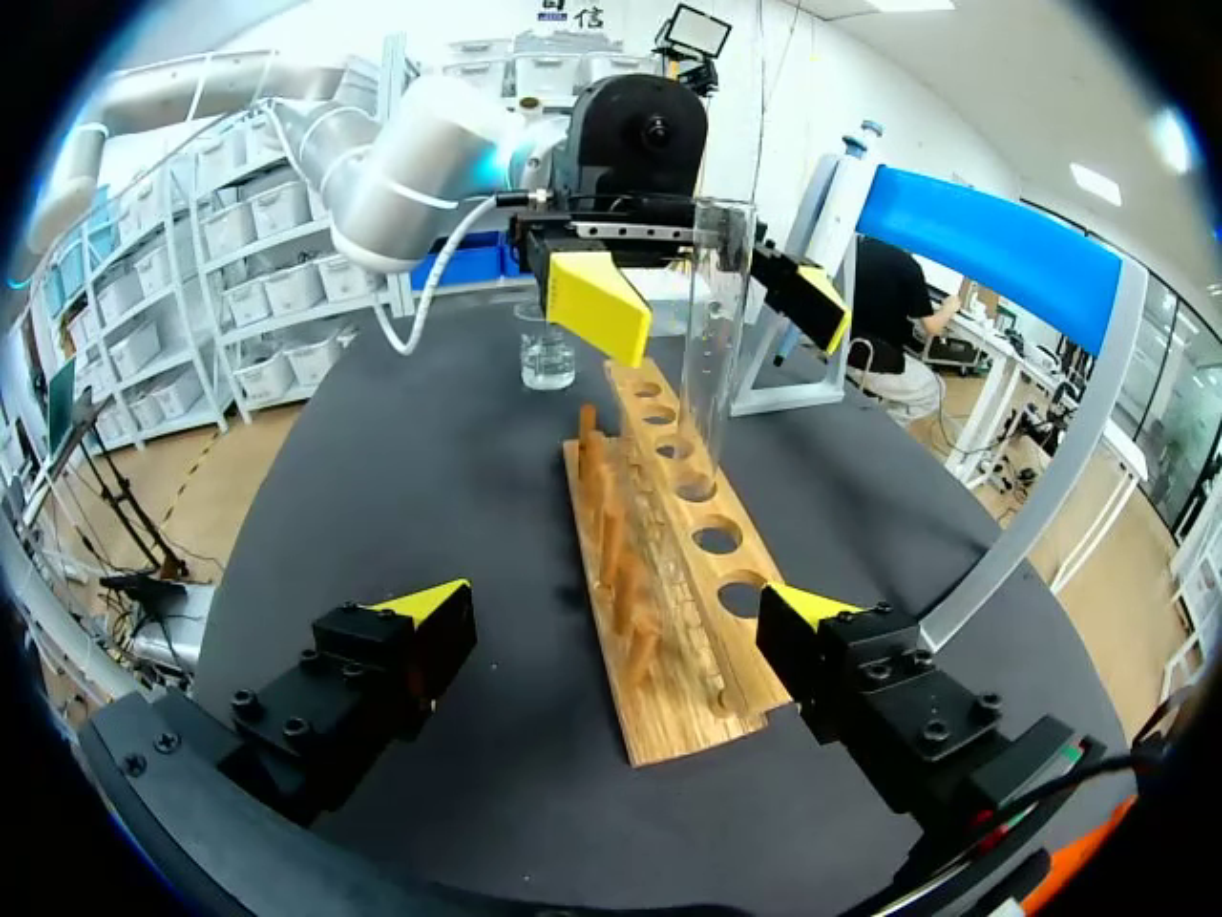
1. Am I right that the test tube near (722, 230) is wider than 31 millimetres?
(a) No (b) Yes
(a) No
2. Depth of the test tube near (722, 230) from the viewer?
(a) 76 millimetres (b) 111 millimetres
(b) 111 millimetres
